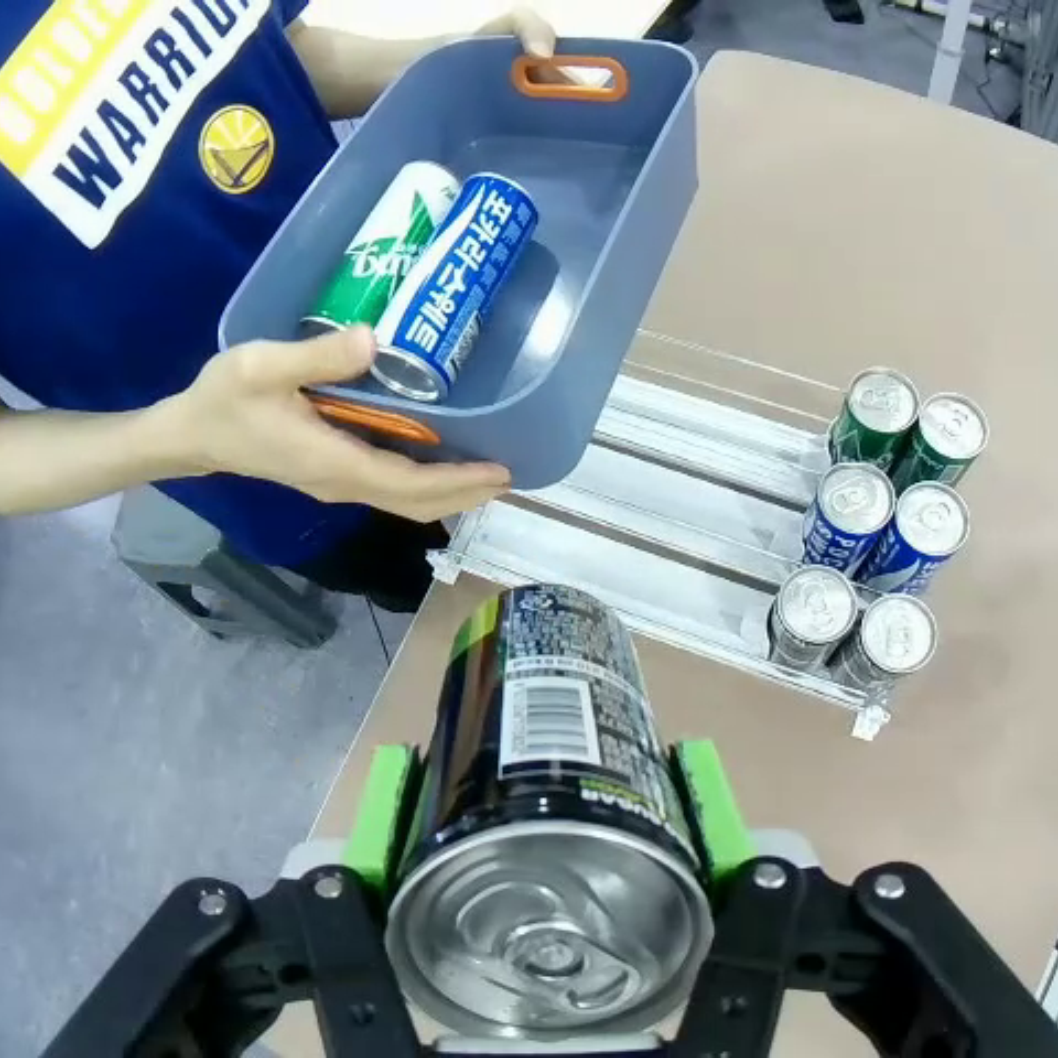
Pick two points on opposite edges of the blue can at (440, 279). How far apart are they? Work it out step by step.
True size ~ 5.1 cm
Edges: (412, 265), (490, 306)
Size in pixels = sqrt((490 - 412)**2 + (306 - 265)**2) = 88 px
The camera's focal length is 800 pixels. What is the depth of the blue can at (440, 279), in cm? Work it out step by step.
Distance from the camera = focal length * true size / size in pixels = 800 * 5.1 / 88 = 46.4 cm
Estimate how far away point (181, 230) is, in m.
0.46
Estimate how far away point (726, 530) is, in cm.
63.9
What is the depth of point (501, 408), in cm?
35.8
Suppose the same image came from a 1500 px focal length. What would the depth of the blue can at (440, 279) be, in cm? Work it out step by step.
Distance from the camera = focal length * true size / size in pixels = 1500 * 5.1 / 88 = 86.9 cm
